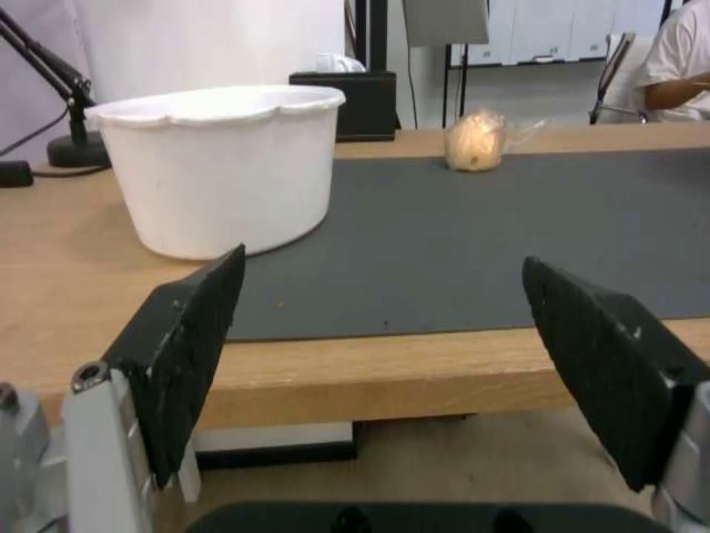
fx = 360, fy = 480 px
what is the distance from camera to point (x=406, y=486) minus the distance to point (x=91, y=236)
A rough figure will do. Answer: 709 millimetres
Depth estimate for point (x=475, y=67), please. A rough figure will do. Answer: 2759 millimetres
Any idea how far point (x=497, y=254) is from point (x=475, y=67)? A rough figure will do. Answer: 2826 millimetres
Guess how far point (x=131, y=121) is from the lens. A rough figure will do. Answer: 250 millimetres
